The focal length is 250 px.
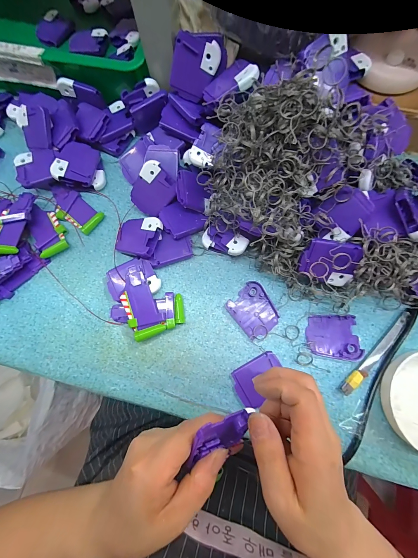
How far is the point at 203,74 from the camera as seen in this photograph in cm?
30.5

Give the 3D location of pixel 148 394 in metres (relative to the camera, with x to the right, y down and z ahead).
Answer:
(-0.071, 0.137, 0.299)

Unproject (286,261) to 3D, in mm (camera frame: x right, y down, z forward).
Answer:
(92, -21, 299)

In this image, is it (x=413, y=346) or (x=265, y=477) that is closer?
(x=265, y=477)

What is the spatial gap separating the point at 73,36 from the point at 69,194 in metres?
0.29

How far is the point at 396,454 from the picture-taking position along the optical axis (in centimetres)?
27.5

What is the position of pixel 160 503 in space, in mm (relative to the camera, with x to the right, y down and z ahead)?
(-34, 159, 179)

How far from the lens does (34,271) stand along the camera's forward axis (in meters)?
0.33

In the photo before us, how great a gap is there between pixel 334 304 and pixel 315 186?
0.14 metres

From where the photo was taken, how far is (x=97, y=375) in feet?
1.00

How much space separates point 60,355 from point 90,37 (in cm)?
50.6

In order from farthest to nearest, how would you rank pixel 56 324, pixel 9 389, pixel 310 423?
1. pixel 9 389
2. pixel 56 324
3. pixel 310 423

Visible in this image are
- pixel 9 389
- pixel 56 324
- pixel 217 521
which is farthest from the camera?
pixel 9 389

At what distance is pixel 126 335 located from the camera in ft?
1.04

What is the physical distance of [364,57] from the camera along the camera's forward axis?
11.61 inches

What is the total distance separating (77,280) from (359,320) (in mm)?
365

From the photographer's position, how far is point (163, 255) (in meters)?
0.33

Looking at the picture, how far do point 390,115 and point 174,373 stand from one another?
367 millimetres

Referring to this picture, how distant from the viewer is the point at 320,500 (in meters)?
0.17

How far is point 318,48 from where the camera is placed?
0.870ft

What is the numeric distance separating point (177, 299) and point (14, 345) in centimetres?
21.3

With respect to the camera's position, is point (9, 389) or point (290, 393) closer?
point (290, 393)

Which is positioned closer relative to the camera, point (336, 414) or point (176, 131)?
point (336, 414)
